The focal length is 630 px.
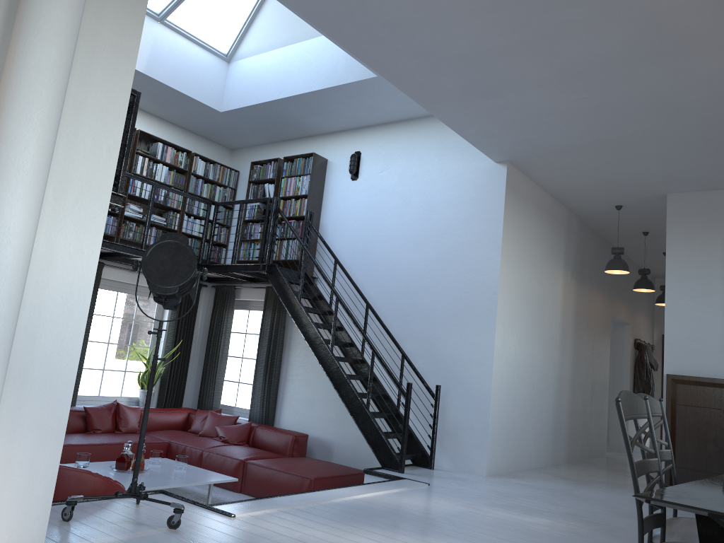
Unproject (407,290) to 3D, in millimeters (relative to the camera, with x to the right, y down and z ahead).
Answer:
(530, 517, 7274)

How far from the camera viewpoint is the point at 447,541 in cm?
363

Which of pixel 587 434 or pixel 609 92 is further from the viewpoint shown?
pixel 587 434

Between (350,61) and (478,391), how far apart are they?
12.7 ft

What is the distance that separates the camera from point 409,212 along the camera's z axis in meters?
7.50

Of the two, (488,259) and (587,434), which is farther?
(587,434)

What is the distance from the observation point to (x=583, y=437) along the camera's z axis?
8728 mm

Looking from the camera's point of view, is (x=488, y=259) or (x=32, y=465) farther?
(x=488, y=259)

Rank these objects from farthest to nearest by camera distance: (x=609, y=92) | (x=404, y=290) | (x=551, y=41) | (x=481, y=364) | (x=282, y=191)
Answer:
(x=282, y=191), (x=404, y=290), (x=481, y=364), (x=609, y=92), (x=551, y=41)

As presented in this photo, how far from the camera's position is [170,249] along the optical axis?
141 inches

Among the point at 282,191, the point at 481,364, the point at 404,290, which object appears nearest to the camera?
the point at 481,364

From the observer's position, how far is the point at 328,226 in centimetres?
822

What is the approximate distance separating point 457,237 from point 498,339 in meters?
1.22

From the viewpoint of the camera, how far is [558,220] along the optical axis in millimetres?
8147

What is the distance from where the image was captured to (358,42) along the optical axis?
4.70m

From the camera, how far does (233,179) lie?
30.9 feet

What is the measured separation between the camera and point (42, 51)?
2510mm

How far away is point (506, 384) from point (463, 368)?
1.68 ft

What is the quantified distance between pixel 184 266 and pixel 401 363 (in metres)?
3.69

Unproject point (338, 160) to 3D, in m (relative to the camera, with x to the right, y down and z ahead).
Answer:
(-0.32, -1.15, 8.38)

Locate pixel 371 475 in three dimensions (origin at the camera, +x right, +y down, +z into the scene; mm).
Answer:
(87, 2093, 5723)

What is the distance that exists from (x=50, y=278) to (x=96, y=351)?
573 cm

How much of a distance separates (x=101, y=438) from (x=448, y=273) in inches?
167
